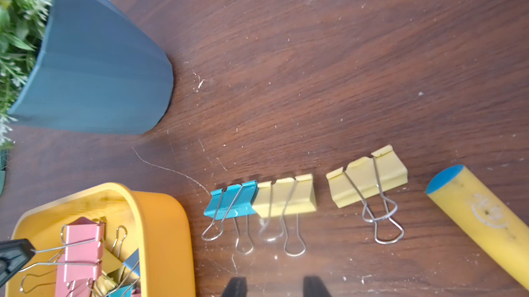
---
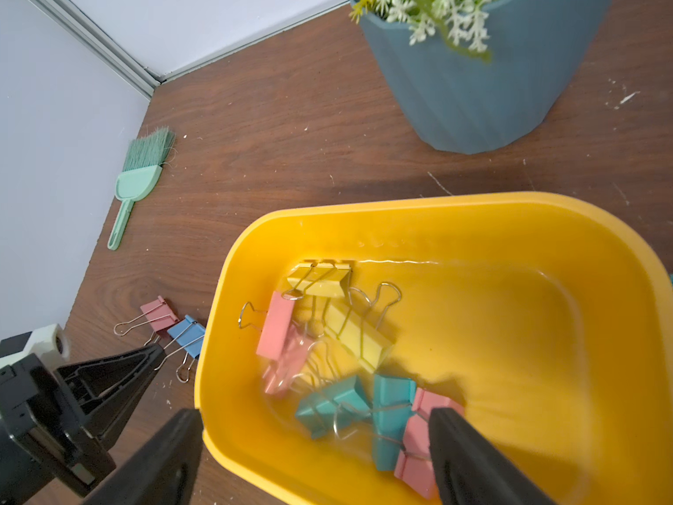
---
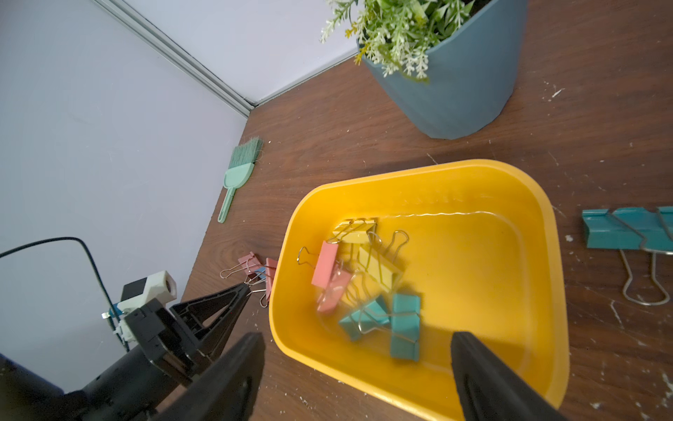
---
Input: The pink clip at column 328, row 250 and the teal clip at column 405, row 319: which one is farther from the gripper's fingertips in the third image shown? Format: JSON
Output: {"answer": "pink clip"}
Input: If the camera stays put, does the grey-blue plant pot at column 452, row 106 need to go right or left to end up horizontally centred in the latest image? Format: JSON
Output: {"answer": "left"}
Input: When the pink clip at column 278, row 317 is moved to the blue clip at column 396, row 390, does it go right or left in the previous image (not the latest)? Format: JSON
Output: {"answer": "right"}
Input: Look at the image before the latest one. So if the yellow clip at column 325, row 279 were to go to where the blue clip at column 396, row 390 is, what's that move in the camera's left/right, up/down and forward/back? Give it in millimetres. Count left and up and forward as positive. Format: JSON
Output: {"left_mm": -43, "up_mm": -66, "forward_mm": -48}
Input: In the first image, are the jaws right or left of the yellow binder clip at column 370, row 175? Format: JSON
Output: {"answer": "left"}
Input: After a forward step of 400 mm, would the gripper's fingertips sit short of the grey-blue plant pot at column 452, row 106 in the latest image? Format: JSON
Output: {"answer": false}
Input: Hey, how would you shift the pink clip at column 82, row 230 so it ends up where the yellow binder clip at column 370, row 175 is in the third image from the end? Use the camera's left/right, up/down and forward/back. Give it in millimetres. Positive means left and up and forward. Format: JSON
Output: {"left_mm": -276, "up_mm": 62, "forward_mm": -90}
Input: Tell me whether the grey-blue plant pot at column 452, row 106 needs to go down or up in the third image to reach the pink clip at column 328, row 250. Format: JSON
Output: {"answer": "down"}
